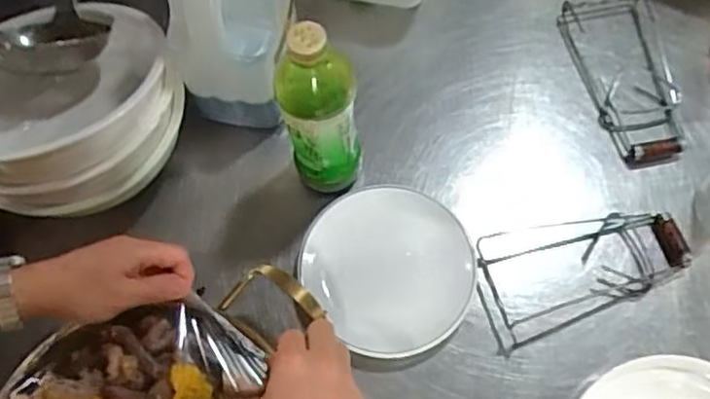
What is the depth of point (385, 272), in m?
0.61
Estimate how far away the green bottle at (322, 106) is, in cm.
58.2
